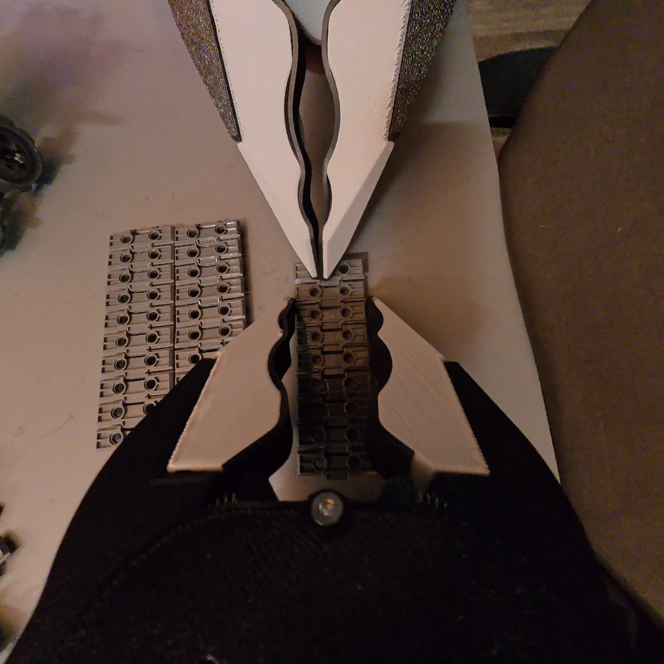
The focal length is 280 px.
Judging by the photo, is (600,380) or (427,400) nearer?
(427,400)

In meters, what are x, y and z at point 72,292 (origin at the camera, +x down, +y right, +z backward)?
(-0.023, -0.151, -0.163)

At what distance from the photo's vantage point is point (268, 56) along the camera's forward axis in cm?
9.3

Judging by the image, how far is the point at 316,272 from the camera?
0.470ft

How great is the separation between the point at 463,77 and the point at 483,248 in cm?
12.4

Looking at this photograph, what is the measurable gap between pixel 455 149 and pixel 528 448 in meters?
0.180

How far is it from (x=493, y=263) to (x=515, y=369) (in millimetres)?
60

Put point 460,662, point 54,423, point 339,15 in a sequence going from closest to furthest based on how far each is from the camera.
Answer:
1. point 460,662
2. point 339,15
3. point 54,423

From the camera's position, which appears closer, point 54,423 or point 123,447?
point 123,447

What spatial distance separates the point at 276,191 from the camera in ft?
0.383

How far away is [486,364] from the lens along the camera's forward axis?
5.70 inches

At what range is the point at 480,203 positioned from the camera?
166mm

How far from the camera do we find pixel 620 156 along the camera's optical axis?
125 mm

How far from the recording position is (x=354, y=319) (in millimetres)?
148

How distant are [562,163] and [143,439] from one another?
0.686 feet

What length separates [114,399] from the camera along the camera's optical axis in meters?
0.141

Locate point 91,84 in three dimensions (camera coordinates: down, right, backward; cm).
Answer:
(-17.5, -17.0, -19.7)

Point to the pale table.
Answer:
[72, 359]
